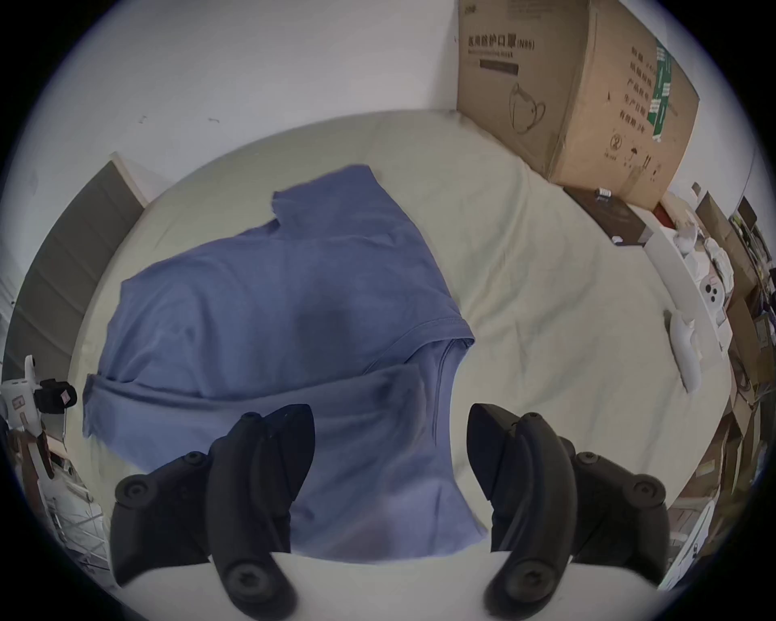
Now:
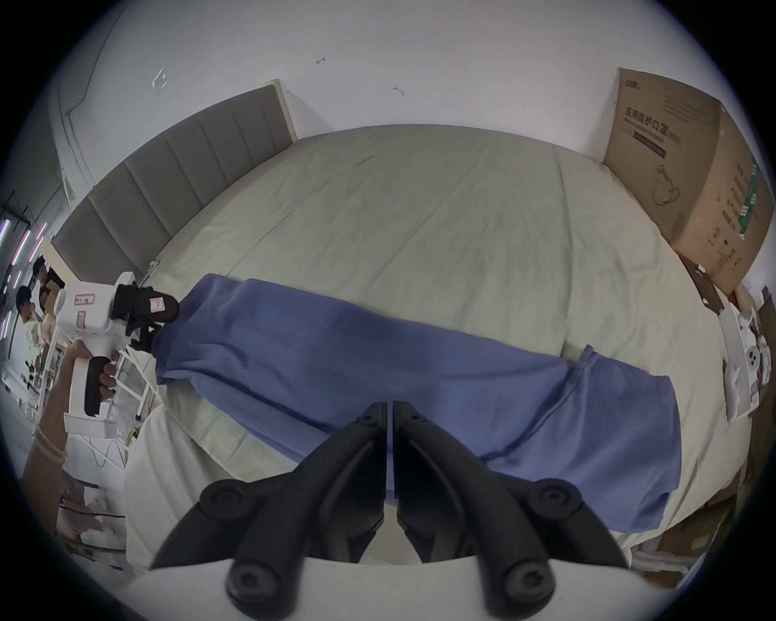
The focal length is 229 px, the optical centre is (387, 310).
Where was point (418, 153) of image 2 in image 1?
[213, 197]
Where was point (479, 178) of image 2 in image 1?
[247, 211]
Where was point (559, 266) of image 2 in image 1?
[286, 322]
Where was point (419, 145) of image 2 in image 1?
[220, 184]
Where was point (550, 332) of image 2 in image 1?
hidden
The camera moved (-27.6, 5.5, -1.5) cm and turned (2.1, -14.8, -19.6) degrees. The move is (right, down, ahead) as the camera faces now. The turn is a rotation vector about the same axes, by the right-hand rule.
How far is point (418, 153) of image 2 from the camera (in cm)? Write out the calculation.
Match in image 1: (213, 197)
Lens distortion: too large to triangulate
Estimated depth ≈ 51.5 cm
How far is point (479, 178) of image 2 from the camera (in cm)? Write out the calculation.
Match in image 1: (247, 211)
Lens distortion: too large to triangulate
Estimated depth ≈ 40.4 cm
